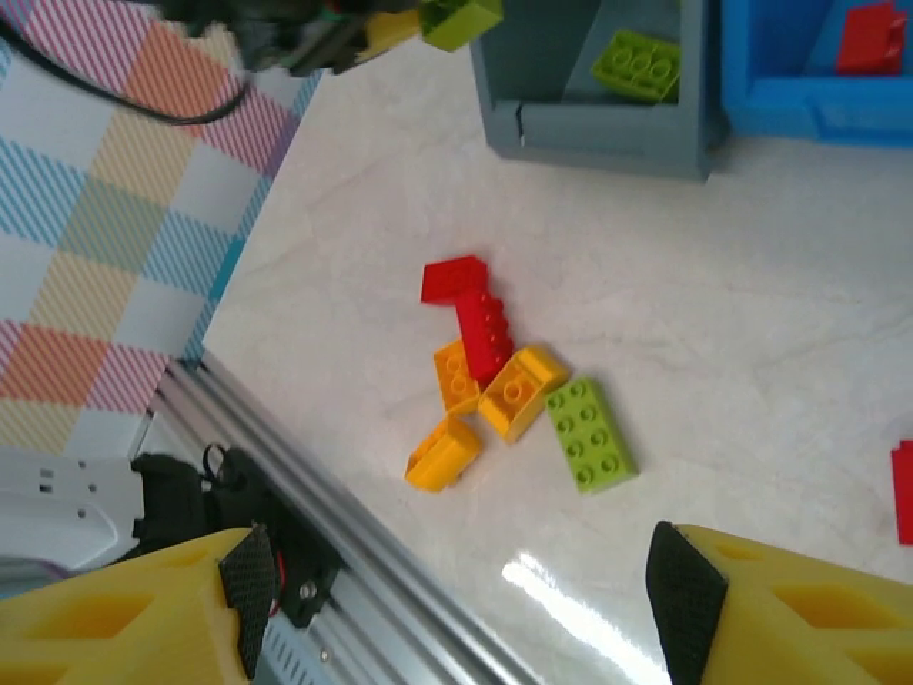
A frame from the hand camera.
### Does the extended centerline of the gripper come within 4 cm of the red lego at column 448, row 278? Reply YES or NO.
NO

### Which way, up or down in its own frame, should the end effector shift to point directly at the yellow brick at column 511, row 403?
Shift down.

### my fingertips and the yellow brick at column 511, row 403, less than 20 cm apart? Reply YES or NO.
NO

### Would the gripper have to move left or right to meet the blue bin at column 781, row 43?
Looks like right.

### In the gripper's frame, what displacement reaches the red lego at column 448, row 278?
The hand-frame displacement from the fingertips to the red lego at column 448, row 278 is 0.4 cm to the left, 7.0 cm down and 33.2 cm forward.

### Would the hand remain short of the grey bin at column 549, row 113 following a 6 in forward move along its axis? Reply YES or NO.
YES

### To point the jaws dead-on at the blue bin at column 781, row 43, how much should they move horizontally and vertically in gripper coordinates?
You'd move 16.7 cm to the right and 8.5 cm up.

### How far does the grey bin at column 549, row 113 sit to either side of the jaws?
Roughly 6.0 cm to the right.

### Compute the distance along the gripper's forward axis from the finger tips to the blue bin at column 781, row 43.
Around 25.7 cm forward.

